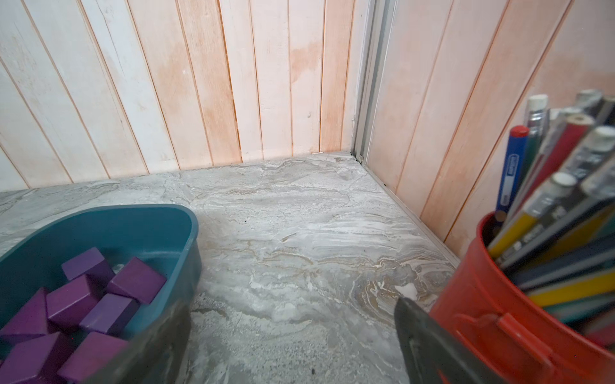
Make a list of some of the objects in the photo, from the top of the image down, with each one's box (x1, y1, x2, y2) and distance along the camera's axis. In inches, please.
1. pencil: [520, 94, 548, 182]; 4.4 in
2. blue marker: [495, 125, 529, 224]; 5.0 in
3. teal plastic bin: [0, 204, 201, 340]; 10.3 in
4. purple block: [62, 247, 115, 287]; 9.1 in
5. purple block: [107, 257, 166, 304]; 8.9 in
6. purple block: [46, 275, 102, 329]; 7.7 in
7. purple block: [79, 293, 139, 335]; 8.0 in
8. purple block: [58, 332, 128, 383]; 7.0 in

